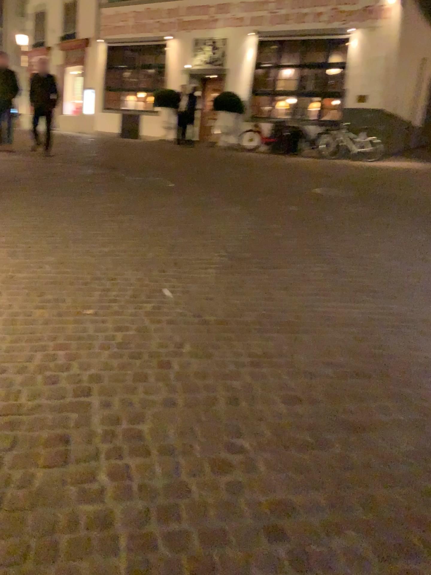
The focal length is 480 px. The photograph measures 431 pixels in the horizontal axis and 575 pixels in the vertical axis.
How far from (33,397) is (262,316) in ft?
5.26

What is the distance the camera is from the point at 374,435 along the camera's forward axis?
7.02 feet

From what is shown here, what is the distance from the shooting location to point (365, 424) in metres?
2.21

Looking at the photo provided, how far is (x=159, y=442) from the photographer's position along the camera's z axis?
1965mm

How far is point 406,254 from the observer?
4.98 metres

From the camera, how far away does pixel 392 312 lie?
3.54 m

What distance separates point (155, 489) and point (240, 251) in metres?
3.09

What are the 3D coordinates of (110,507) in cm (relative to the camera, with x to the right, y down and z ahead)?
(-36, 77, 163)

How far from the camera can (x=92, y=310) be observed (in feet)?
10.2

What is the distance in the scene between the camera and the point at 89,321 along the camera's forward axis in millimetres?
2967

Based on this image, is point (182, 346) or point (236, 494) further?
point (182, 346)

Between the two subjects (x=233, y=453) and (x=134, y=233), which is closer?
(x=233, y=453)

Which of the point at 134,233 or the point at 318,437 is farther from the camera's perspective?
the point at 134,233

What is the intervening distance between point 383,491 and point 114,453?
1.05 m

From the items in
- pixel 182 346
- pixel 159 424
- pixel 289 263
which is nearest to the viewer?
pixel 159 424

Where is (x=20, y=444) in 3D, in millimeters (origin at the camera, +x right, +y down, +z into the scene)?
(-771, 648, 1890)

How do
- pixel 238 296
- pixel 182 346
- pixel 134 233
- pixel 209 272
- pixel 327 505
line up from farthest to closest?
1. pixel 134 233
2. pixel 209 272
3. pixel 238 296
4. pixel 182 346
5. pixel 327 505

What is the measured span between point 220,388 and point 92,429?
67 centimetres

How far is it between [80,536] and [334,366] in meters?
1.67

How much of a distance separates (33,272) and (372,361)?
8.33ft

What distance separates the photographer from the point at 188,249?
4492mm

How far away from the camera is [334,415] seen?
7.41 ft

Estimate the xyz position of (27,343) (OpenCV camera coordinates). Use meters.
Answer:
(-1.05, 0.35, 2.66)
